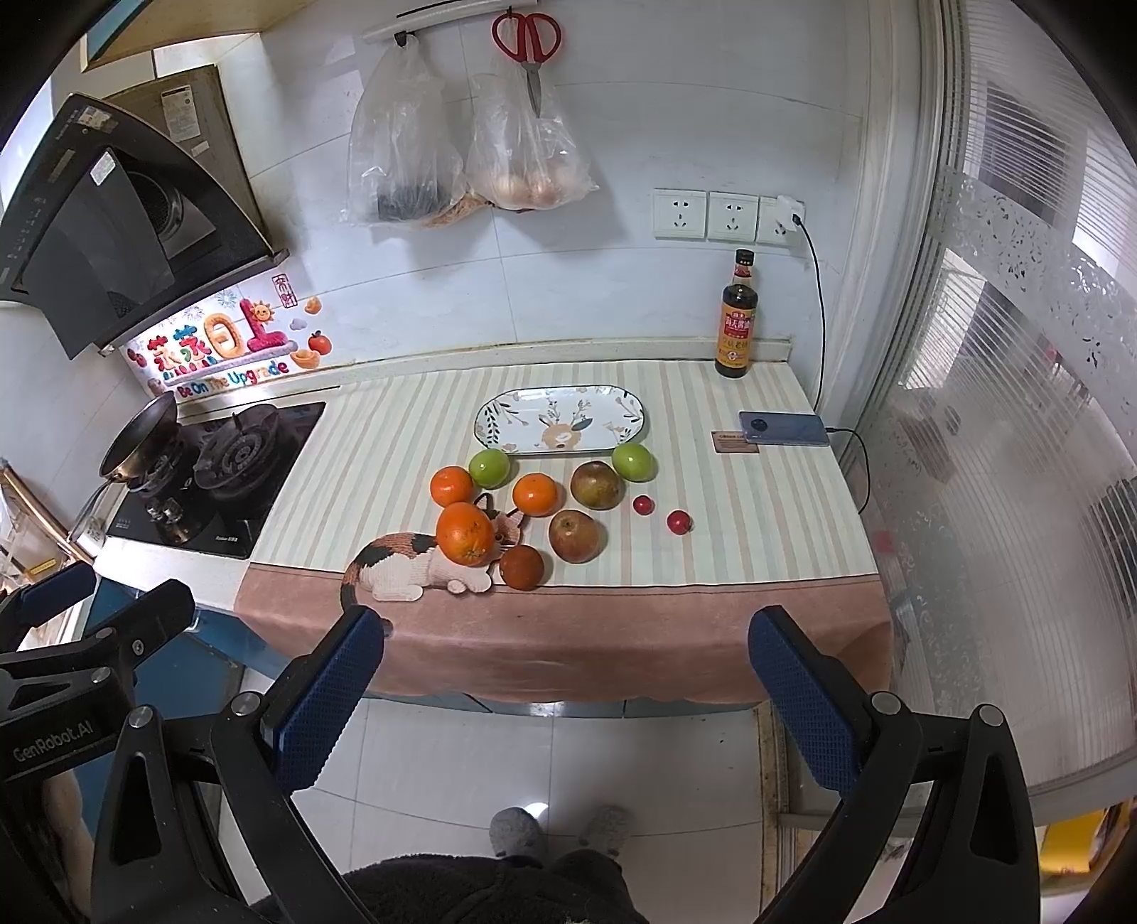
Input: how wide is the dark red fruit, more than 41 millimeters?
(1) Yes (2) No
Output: (1) Yes
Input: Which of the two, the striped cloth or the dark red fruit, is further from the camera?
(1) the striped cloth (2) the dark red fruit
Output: (1) the striped cloth
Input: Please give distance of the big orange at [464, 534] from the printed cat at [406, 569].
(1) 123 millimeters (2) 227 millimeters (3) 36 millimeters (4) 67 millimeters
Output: (1) 123 millimeters
